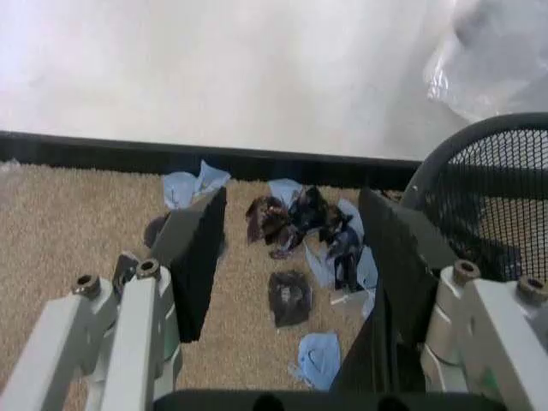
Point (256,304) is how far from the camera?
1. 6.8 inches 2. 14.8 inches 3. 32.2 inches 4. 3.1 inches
2
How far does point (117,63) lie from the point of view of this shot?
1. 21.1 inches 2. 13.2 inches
2
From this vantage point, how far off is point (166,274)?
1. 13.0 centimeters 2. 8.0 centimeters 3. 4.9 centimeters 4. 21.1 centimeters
2
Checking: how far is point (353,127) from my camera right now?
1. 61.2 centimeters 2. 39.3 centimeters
2
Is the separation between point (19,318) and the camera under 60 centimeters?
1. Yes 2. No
1
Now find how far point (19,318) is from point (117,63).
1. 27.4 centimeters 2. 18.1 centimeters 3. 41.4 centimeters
1
